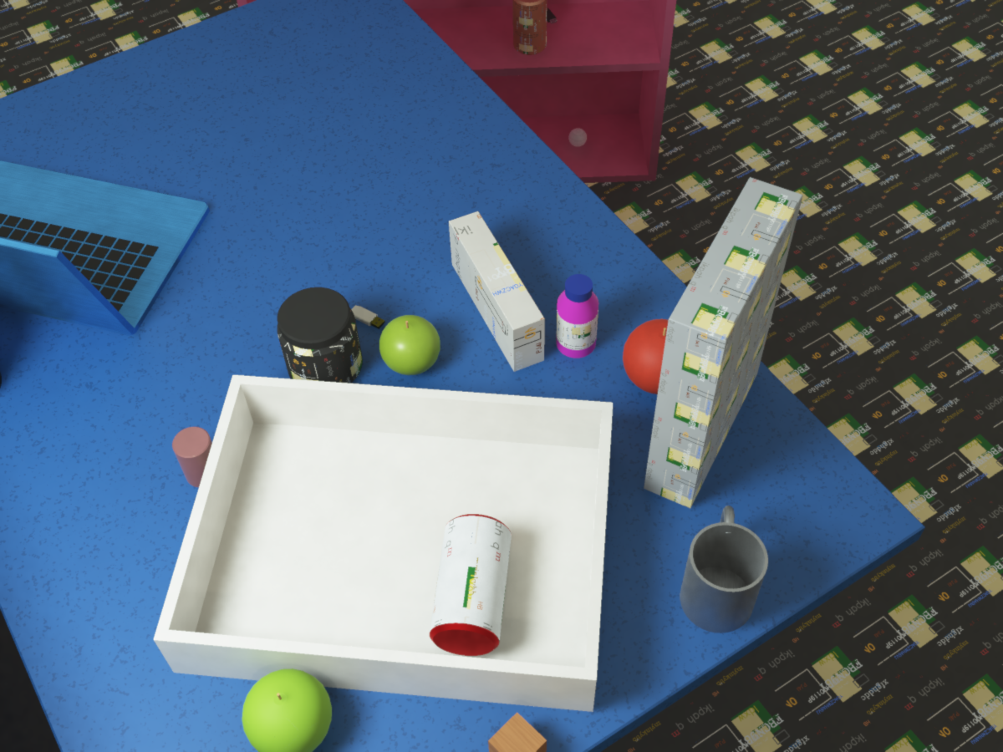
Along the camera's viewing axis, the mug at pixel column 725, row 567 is 1.17 metres out.
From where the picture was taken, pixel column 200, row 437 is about 1.21 metres away.
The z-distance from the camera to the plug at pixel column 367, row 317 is 1.37 metres.
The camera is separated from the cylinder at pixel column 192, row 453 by 1.20 metres.
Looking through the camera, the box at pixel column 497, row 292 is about 1.30 metres away.
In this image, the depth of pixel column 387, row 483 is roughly 1.24 metres.
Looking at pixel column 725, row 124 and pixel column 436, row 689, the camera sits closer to pixel column 436, row 689.
